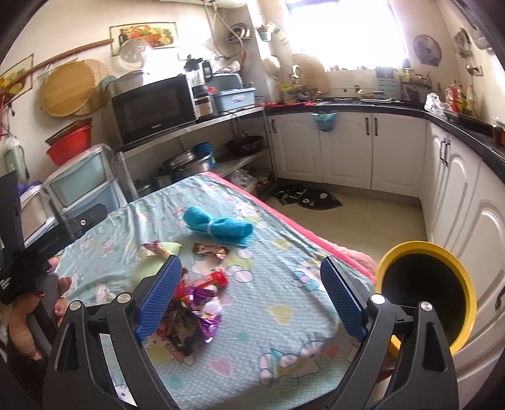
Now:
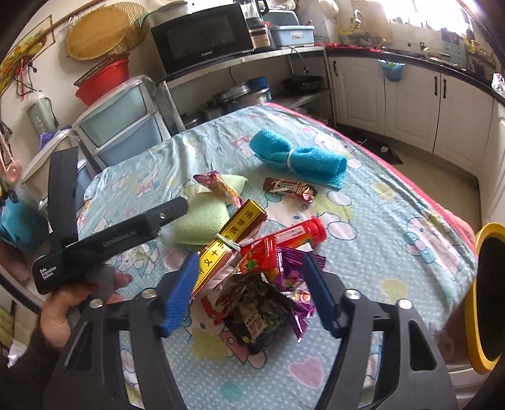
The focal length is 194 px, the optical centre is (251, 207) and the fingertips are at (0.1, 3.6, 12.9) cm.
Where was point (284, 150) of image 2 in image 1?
[205, 222]
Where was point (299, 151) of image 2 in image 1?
[216, 222]
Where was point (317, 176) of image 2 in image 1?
[230, 239]
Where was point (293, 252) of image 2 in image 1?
[203, 290]
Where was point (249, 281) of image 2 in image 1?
[177, 308]
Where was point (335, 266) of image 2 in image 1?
[237, 299]
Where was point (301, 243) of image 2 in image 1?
[210, 285]
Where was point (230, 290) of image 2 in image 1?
[167, 314]
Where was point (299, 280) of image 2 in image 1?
[206, 306]
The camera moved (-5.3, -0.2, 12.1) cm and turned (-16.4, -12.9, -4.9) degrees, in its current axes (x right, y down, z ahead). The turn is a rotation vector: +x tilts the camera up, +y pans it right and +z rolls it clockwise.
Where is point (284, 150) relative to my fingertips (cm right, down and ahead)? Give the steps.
Match in image 1: (205, 222)
Lens distortion: too large to triangulate
Estimated depth ≈ 29.3 cm
Right of the camera ≈ 5.3 cm
Down from the camera ≈ -9.0 cm
Offset = (right, down, depth) − fingertips = (5.3, -9.0, 29.3) − (0.1, 3.6, 12.9) = (5.2, -12.6, 16.4) cm
Would closing now pinch that exact spot? no
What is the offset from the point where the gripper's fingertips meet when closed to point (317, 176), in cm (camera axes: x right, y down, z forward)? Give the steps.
Match in image 1: (230, 239)
Lens distortion: too large to triangulate
Estimated depth ≈ 27.5 cm
Right of the camera ≈ 10.0 cm
Down from the camera ≈ -4.6 cm
Offset = (right, down, depth) − fingertips = (10.0, -4.6, 27.5) − (0.1, 3.6, 12.9) = (9.9, -8.2, 14.6) cm
Would closing now pinch that exact spot? no
